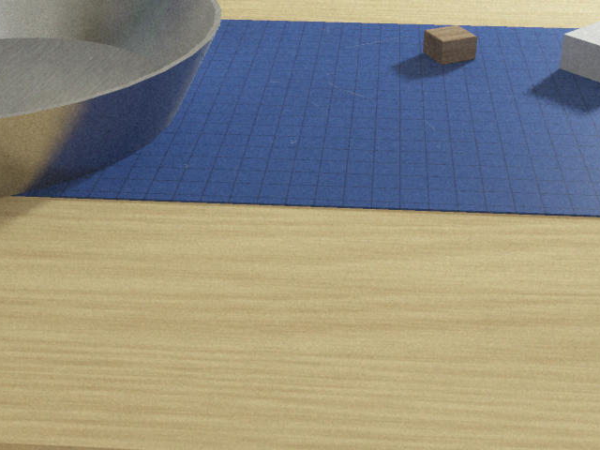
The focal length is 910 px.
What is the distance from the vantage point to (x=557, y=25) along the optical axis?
22.24 inches

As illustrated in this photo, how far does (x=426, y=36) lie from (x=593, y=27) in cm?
9.3

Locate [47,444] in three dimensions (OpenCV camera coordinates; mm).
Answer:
(-72, 63, 262)

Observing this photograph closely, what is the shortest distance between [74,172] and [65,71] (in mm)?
120

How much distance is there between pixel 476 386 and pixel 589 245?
0.322 ft

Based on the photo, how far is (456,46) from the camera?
504 millimetres

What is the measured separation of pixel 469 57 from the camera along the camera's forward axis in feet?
1.676

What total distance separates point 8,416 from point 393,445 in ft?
0.372

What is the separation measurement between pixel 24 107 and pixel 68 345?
190 mm

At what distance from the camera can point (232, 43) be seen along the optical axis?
0.539 m

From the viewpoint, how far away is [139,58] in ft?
1.666

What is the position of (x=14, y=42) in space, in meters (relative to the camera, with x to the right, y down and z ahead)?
(-0.164, -0.105, 0.531)

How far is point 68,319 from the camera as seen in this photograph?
313 millimetres

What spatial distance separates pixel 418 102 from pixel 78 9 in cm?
21.1

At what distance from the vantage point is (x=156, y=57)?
0.502 meters

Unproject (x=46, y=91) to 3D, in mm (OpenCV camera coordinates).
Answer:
(-129, -68, 469)

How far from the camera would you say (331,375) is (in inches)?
11.24

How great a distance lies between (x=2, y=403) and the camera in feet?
0.910
